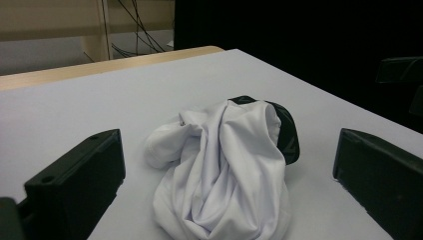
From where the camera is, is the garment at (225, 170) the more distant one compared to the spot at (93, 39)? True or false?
false
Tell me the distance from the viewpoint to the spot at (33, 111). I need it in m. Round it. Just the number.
0.30
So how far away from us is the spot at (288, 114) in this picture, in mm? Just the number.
253
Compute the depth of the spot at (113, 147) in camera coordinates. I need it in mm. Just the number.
84
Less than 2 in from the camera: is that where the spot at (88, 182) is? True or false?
false
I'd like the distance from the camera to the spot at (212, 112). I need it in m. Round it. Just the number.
0.26
